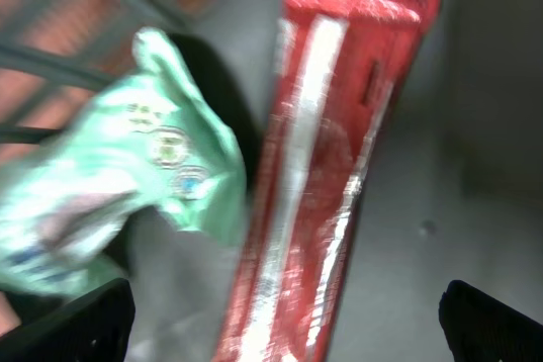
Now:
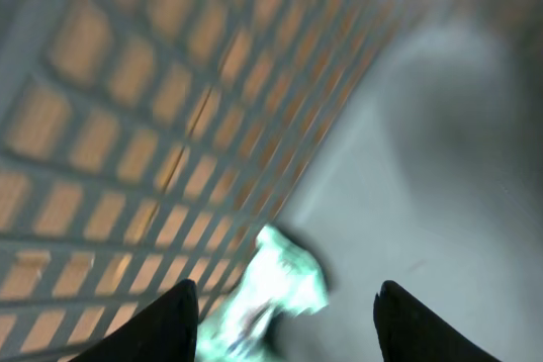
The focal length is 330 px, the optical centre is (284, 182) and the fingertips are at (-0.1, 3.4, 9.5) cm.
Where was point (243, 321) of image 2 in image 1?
[52, 220]
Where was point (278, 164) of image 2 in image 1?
out of view
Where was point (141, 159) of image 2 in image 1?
out of view
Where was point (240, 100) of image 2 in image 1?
out of view
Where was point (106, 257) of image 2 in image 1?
out of view
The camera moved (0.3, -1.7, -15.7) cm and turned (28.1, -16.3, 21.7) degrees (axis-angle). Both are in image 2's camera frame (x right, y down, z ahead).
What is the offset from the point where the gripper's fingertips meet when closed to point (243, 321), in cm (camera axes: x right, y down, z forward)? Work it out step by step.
Same point in image 1: (52, 220)
Lens distortion: small
With the camera's turn undone = (52, 220) rotated by (-28.1, 16.3, -21.7) degrees = (196, 468)
Disparity in y = 468 − 321 = 147 px
Pixels from centre = 468 − 182 = 286 px
Depth = (focal length × move down − pixels from centre × move ahead) / disparity = (330 × (-1.7) − 286 × (-15.7)) / 147 = (-561 − (-4490.2)) / 147 = 3929.2 / 147 = 26.7 cm
Right of the camera = (x − centre x) × depth / focal length = (243 − 284) × 26.7 / 330 = -3.3 cm
Down from the camera = (y − centre y) × depth / focal length = (321 − 182) × 26.7 / 330 = 11.2 cm
From the fingertips = (right, down, depth) − fingertips = (-3.3, 11.2, 26.7) − (-0.1, 3.4, 9.5) = (-3.2, 7.8, 17.2) cm
Between the fingers? no
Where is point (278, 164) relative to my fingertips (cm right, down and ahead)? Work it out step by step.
Same point in image 1: out of view, so can't triangulate
Estimated depth ≈ 26.3 cm
Right of the camera = (x − centre x) × depth / focal length = (278 − 284) × 26.3 / 330 = -0.5 cm
Down from the camera = (y − centre y) × depth / focal length = (164 − 182) × 26.3 / 330 = -1.4 cm
From the fingertips = (right, down, depth) − fingertips = (-0.5, -1.4, 26.3) − (-0.1, 3.4, 9.5) = (-0.4, -4.8, 16.8) cm
Between the fingers? no
